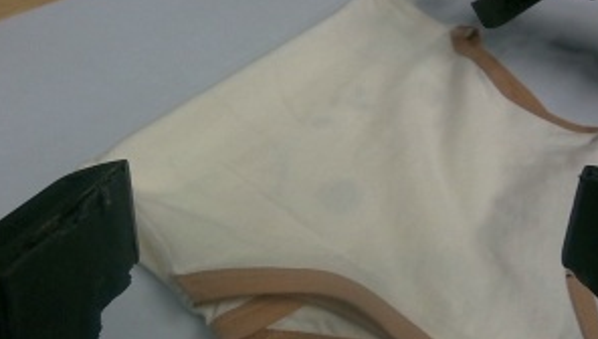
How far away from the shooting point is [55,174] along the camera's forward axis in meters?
0.206

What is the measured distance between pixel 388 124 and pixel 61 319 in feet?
0.720

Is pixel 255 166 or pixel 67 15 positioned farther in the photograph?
pixel 67 15

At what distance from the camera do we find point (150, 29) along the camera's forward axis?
0.286 metres

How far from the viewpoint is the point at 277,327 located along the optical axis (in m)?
0.175

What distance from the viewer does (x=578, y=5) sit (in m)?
0.418

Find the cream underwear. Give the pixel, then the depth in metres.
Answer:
(366, 172), 0.233 metres

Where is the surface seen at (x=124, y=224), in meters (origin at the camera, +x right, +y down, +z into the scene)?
(-0.033, 0.011, 0.084)

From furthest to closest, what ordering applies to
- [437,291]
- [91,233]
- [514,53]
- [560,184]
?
[514,53] → [560,184] → [437,291] → [91,233]

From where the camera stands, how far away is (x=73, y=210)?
0.233ft

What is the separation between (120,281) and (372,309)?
12.2 cm

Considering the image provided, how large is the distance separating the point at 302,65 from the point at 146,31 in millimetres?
104

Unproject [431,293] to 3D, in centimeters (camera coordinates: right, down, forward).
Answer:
(5.9, 5.5, 19.3)

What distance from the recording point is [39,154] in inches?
8.35

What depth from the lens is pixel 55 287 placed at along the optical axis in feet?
0.213

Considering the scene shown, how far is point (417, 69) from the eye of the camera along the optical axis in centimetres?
30.1

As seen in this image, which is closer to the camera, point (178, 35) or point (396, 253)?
point (396, 253)

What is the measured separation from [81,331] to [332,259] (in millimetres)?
136
